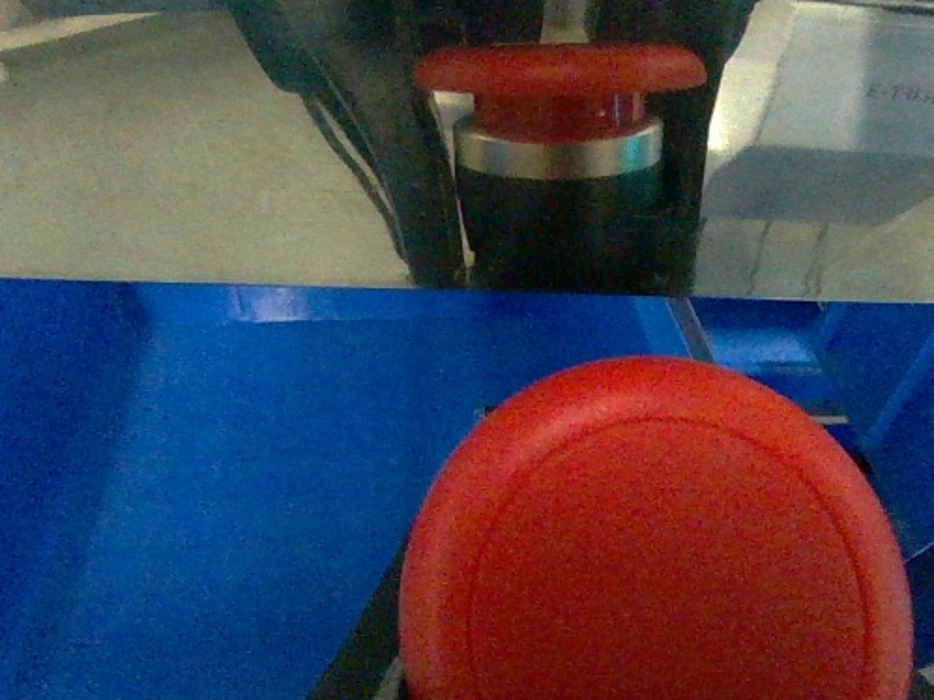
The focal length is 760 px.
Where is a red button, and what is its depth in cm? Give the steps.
Pixel: (656, 571)
Opposite edges: (407, 559), (899, 559)
Apparent size = 899 - 407 = 492 px
Real size: about 4.1 cm
Distance = focal length * real size / apparent size = 760 * 4.1 / 492 = 6.3 cm
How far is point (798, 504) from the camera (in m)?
0.06
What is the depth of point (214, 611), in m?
0.43
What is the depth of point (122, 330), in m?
0.56
